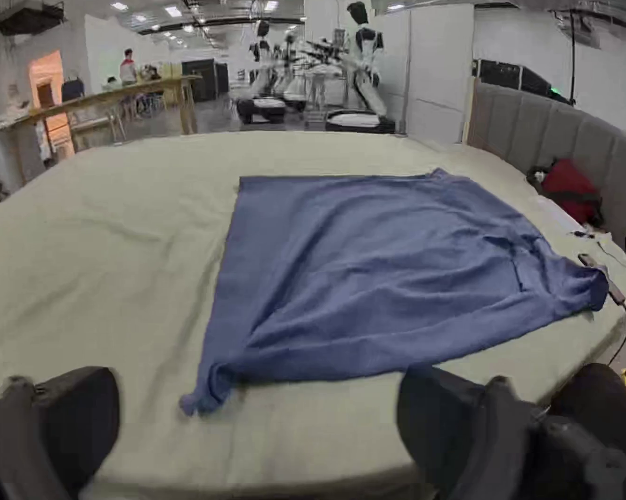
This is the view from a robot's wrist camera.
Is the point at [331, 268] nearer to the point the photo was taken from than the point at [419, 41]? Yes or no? yes
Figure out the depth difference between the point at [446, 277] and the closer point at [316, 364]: It's 10.5 centimetres farther away.
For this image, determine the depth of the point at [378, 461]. It's roughly 16.0 centimetres from the lens.
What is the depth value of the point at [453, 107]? About 246.2 centimetres from the camera.
